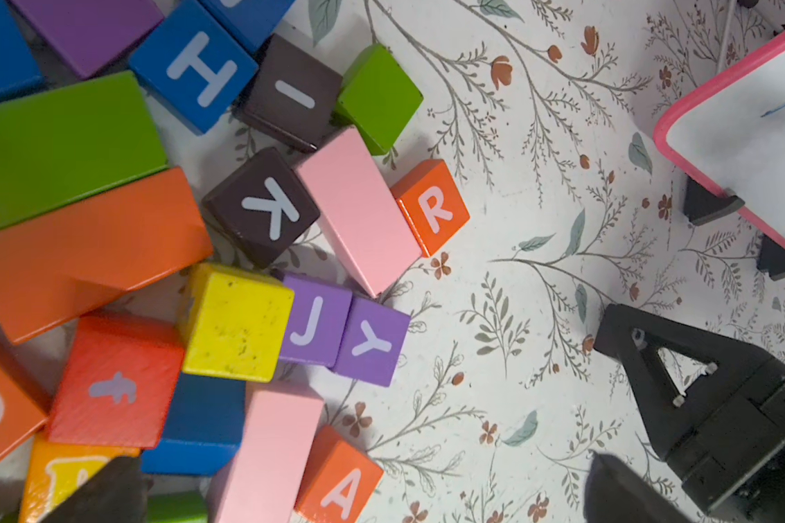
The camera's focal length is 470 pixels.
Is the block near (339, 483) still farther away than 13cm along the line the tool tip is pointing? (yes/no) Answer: No
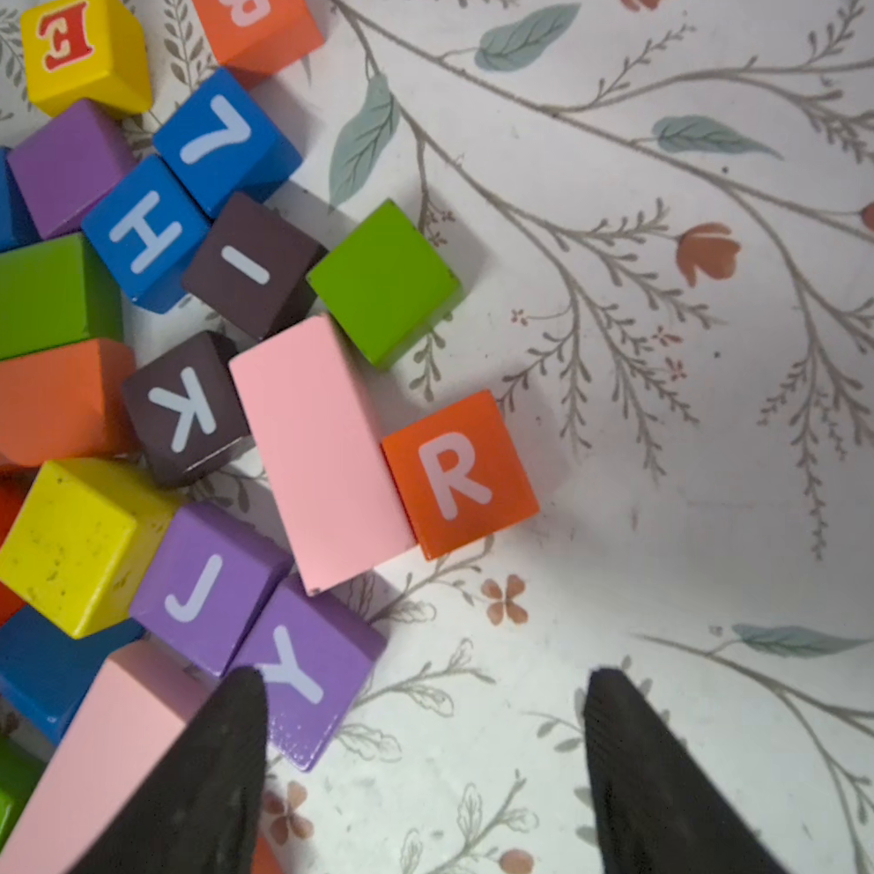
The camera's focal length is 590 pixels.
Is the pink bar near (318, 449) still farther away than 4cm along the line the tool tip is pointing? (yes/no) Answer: Yes
